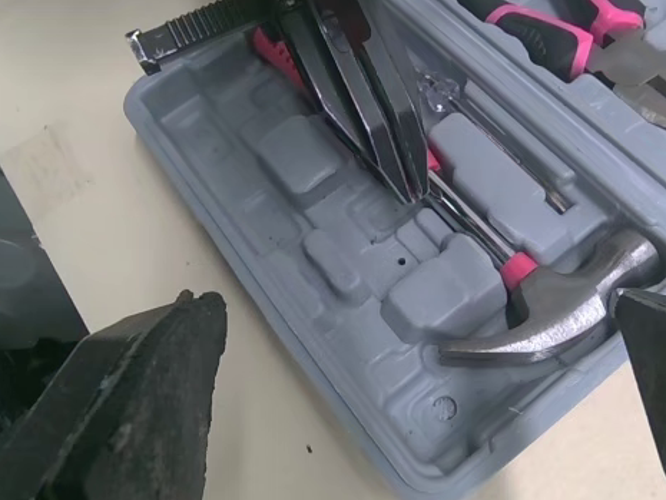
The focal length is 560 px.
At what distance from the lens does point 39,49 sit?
28.1 cm

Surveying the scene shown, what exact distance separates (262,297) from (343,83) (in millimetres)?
73

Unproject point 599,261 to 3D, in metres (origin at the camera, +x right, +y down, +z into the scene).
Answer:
(0.084, 0.004, 0.171)

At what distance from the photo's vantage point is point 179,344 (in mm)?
80

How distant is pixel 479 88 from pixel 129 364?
17.4 cm

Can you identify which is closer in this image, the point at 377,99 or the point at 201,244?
the point at 377,99

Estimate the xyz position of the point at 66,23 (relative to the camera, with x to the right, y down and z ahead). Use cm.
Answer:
(-12.8, -11.0, 28.5)

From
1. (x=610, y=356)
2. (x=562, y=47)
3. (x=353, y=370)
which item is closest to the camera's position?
(x=610, y=356)

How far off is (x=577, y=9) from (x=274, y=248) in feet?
0.496

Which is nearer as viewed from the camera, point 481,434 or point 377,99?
point 481,434

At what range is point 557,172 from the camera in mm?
185

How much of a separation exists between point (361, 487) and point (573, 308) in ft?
0.273

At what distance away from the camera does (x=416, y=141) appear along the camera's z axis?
7.32 inches

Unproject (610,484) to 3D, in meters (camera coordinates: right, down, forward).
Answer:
(0.080, 0.068, 0.155)

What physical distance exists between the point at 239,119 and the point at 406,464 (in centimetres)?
14.5

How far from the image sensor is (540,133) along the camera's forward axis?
0.190 m

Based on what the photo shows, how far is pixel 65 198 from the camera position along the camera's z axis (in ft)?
0.785

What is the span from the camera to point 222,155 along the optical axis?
222mm

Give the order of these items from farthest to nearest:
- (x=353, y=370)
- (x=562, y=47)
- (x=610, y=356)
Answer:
(x=562, y=47) → (x=353, y=370) → (x=610, y=356)

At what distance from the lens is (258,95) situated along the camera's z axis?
23.2 cm

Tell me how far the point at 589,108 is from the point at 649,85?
0.95 inches

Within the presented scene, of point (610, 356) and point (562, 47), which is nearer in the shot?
point (610, 356)

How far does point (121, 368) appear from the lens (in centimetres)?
6.6
